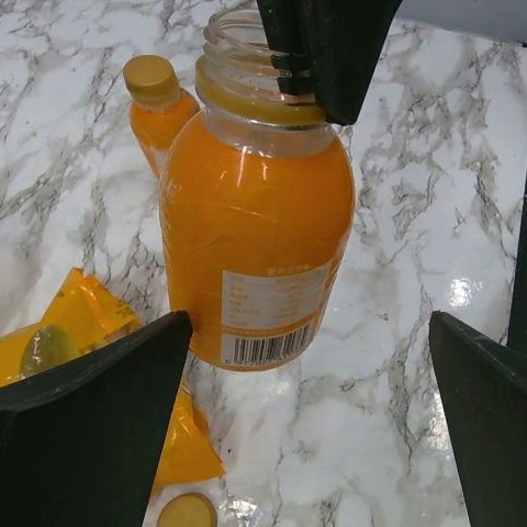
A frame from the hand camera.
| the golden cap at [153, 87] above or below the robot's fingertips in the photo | above |
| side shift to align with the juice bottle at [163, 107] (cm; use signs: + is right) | -12.9 |
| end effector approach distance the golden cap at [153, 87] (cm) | 24.7 |
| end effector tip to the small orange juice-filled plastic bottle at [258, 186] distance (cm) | 5.5 |
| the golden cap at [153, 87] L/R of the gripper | left |
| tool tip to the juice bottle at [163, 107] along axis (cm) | 25.1 |
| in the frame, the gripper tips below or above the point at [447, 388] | above |
